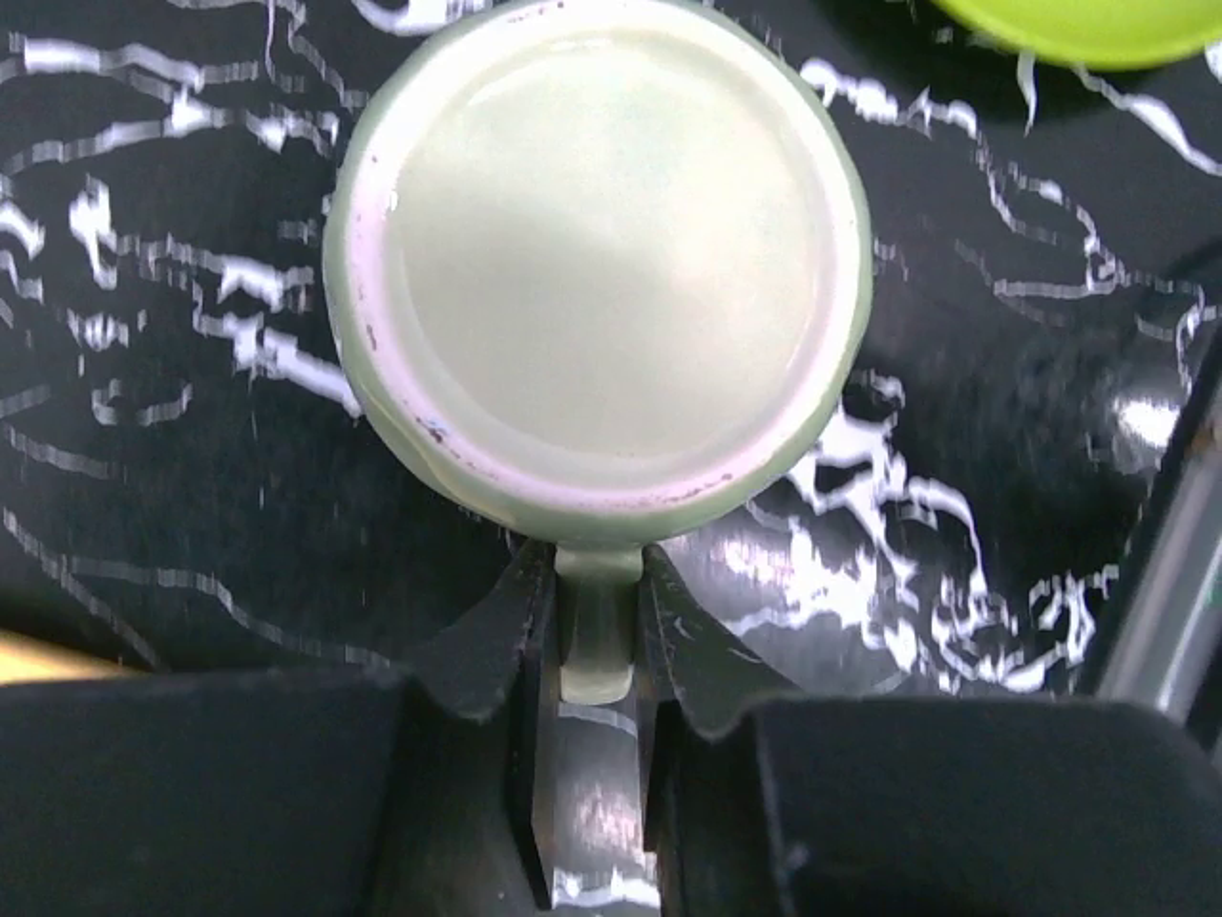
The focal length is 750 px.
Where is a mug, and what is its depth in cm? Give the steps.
Location: (596, 239)
Edge pixels: (435, 37), (756, 491)
Apparent span = sqrt((756 - 435)^2 + (491 - 37)^2) = 556 px
Real span ≈ 7.7 cm
Depth = focal length * real span / apparent span = 750 * 7.7 / 556 = 10.4 cm
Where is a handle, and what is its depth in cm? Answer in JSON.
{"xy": [600, 577], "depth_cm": 12.0}
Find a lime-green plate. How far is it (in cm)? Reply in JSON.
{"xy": [1096, 33], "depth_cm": 19.3}
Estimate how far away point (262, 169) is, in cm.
18.1
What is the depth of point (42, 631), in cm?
17.7
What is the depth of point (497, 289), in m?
0.101
